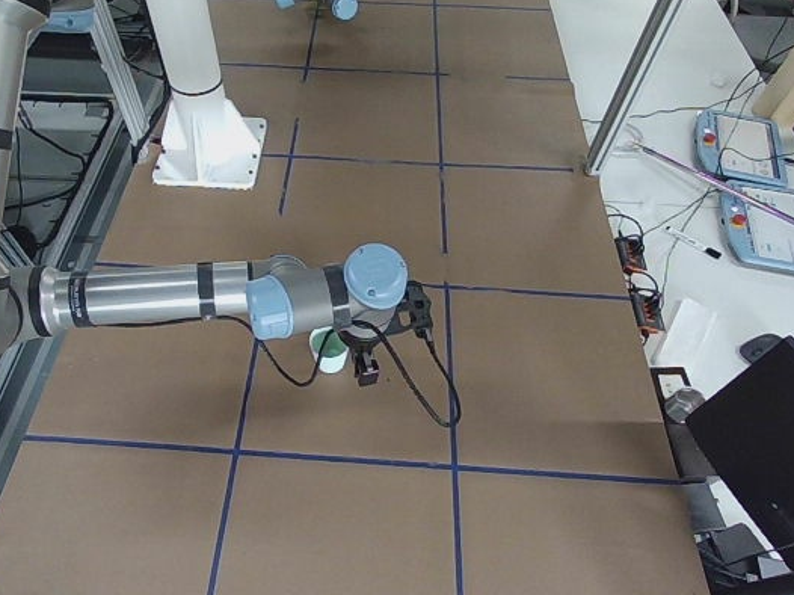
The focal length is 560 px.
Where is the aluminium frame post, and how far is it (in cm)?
(643, 71), 118.5 cm
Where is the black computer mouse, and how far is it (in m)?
(750, 351), 1.228 m
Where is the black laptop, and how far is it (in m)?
(761, 440), 0.841 m
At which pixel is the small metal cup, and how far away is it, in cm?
(681, 403), 108.8 cm
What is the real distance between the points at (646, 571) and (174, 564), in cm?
77.3
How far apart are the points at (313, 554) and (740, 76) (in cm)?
201.8
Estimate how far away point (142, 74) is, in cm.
133.3
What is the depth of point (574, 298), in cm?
122.1
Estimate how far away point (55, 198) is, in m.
2.402
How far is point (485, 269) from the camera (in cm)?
126.9
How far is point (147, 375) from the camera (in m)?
1.117
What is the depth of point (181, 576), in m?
0.906
